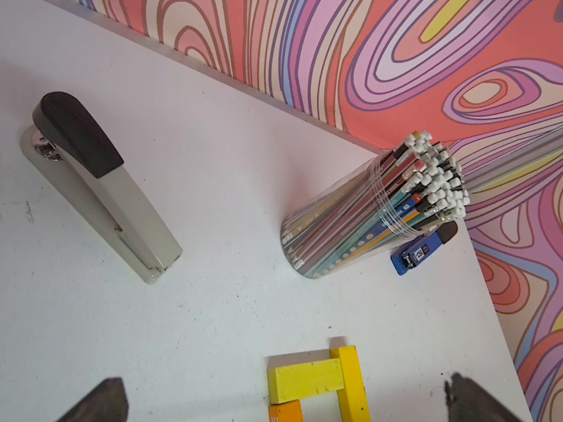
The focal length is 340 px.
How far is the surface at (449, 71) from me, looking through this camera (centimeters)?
52.7 centimetres.
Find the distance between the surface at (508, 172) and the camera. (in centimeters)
75.5 centimetres.
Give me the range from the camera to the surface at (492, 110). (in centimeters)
62.0 centimetres.
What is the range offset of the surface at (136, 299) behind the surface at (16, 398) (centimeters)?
6.4 centimetres.
